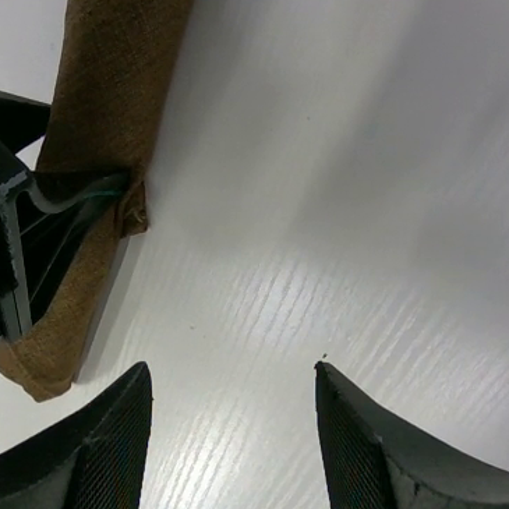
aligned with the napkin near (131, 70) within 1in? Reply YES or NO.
NO
